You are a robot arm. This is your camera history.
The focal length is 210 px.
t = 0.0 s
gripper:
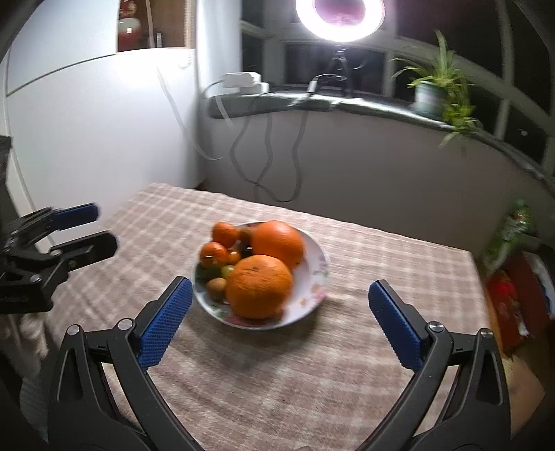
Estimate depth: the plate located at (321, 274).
10.3 inches

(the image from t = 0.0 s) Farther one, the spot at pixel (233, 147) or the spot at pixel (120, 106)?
The spot at pixel (233, 147)

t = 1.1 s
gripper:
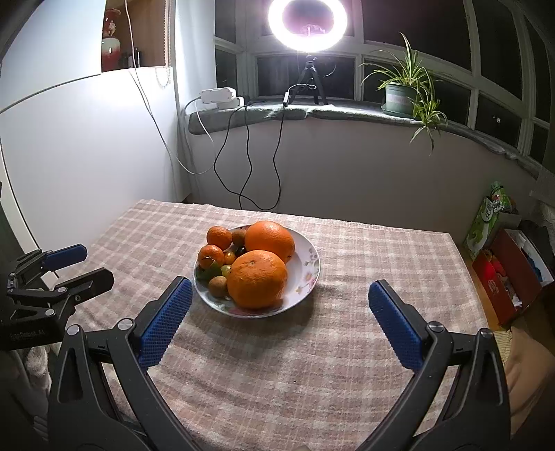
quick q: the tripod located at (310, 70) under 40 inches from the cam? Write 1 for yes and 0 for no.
1

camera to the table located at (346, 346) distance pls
8.2 inches

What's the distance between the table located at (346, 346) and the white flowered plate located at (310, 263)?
5.0 inches

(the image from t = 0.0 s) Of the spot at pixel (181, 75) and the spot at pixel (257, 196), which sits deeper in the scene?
The spot at pixel (257, 196)

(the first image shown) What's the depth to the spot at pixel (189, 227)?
15.0 inches

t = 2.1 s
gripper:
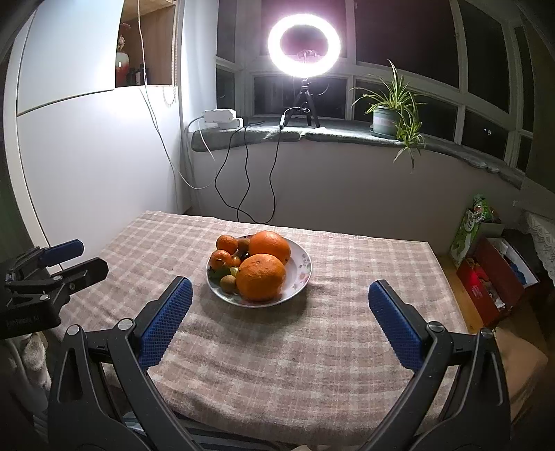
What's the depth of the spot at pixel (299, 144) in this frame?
26.7 inches

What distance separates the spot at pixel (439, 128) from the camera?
44.7 inches

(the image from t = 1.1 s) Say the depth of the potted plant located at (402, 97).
20.0 inches

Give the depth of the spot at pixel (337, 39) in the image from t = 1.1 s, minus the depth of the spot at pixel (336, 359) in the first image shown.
12.6 inches

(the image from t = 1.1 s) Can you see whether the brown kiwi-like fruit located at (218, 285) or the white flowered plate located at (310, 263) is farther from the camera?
The white flowered plate

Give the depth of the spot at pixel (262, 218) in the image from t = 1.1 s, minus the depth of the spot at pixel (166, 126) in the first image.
-4.3 inches

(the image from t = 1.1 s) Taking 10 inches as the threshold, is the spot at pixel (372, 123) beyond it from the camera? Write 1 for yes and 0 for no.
1

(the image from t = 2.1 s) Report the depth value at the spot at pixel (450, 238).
28.5 inches

